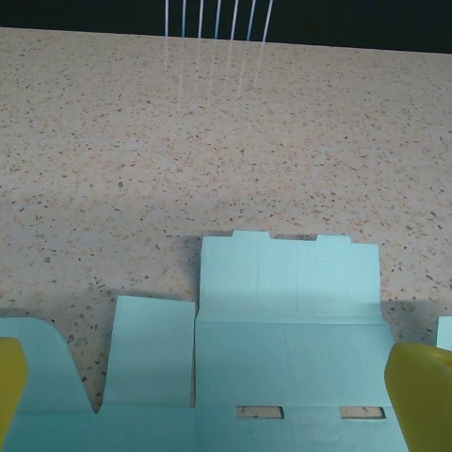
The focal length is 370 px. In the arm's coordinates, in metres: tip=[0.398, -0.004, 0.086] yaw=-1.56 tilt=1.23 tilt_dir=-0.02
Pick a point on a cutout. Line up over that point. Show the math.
Cutout: at (247, 411)
Spot straight below the gripper: (188, 436)
Offset right in the picture ≈ 0.025 m
Offset up in the picture ≈ 0.011 m
Picture right, in the arm's axes = (cos(yaw), sin(yaw)) = (cos(-1.56), sin(-1.56)) = (0.011, -1.000)
Picture up, in the arm's axes = (-sin(yaw), cos(yaw)) = (1.000, 0.011)
Move = offset right * picture right + offset up * picture up = 0.025 * (0.011, -1.000) + 0.011 * (1.000, 0.011) = (0.011, -0.025) m
Goal = tip + move = (0.398, -0.004) + (0.011, -0.025) = (0.409, -0.029) m
Length of the move = sqrt(0.011^2 + (-0.025)^2) = 0.027 m
Already lined up (within 0.02 m)? 0.027 >= 0.02, so no
